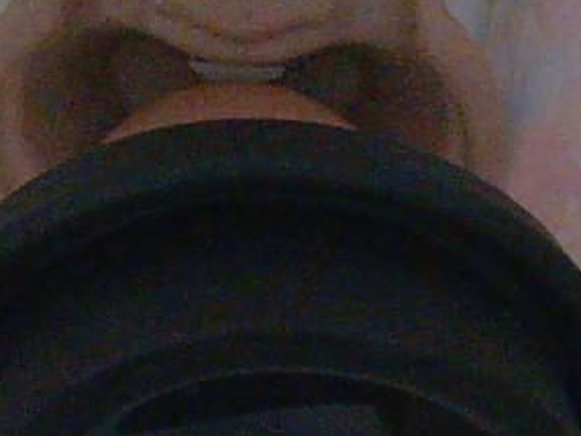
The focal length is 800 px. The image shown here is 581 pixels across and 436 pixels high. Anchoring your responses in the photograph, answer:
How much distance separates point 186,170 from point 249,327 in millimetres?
16

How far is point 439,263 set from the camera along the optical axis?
3.03 inches

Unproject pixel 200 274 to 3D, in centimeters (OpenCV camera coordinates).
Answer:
(-0.8, 0.5, 6.9)

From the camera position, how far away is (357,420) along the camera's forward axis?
6.9 centimetres

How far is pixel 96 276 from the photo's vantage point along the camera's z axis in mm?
72

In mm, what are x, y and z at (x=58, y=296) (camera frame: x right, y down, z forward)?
(-21, 7, 73)

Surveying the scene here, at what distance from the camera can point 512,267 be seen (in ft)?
0.262

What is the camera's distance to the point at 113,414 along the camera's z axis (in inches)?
2.55

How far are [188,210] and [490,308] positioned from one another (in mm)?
30

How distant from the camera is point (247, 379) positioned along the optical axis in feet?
0.218

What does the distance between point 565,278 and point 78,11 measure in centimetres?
7.9

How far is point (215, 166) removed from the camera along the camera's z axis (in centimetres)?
7.2

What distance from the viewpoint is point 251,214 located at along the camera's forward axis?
7.5 cm

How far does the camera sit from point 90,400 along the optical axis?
6.4cm

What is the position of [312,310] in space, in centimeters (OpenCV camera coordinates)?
(0.2, 0.8, 6.6)

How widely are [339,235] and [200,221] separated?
0.013 m
